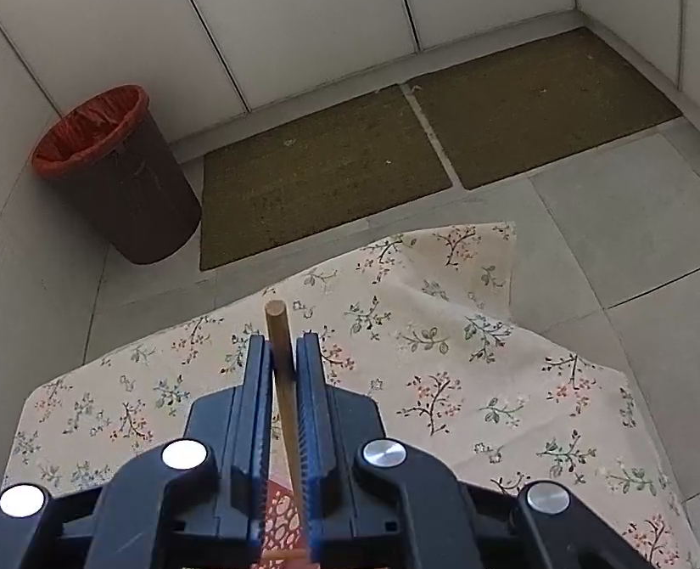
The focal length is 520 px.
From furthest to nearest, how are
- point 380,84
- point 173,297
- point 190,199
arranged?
point 380,84
point 190,199
point 173,297

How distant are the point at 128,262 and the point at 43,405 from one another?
0.578 metres

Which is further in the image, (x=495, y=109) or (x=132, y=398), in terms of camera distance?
(x=495, y=109)

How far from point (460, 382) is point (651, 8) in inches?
31.35

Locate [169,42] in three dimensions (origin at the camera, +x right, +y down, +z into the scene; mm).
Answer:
(-364, -493, 944)

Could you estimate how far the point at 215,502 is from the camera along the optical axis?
0.075m

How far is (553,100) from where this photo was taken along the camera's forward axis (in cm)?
97.6

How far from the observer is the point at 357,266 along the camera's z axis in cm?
50.2

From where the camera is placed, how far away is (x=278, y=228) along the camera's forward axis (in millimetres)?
986

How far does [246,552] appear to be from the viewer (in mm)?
69

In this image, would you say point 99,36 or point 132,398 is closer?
point 132,398

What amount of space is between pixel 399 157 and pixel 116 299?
64.1 centimetres

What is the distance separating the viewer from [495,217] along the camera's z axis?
0.854 meters

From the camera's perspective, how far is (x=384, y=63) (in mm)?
1085

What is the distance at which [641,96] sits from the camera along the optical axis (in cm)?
90.9

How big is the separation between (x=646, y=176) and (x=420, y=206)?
42.0 cm

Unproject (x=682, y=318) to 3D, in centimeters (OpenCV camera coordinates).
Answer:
(47.9, 6.2, 64.1)

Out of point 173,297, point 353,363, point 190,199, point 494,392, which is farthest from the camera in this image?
point 190,199

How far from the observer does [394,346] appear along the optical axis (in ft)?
1.493

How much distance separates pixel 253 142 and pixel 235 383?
83.6 centimetres

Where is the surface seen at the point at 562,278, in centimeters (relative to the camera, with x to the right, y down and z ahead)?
(32.3, -0.2, 74.6)

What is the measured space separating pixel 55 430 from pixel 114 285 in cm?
58.0

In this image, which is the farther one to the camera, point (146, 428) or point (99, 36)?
point (99, 36)
